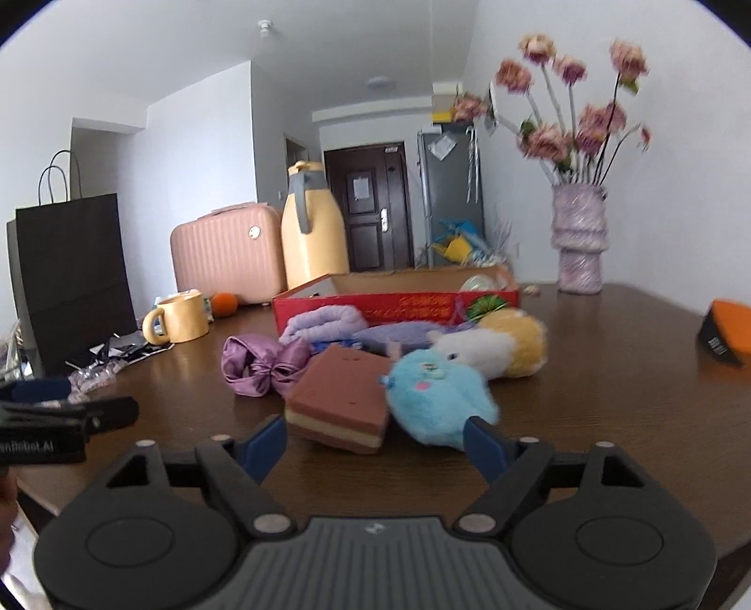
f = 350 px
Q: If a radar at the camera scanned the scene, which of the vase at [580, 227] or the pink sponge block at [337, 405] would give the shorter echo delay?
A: the pink sponge block
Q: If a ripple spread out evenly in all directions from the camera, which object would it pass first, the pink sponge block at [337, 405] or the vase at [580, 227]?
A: the pink sponge block
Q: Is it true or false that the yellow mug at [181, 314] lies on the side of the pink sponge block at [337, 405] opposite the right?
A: true
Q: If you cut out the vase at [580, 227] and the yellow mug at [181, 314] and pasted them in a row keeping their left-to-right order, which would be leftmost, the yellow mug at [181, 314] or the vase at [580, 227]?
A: the yellow mug
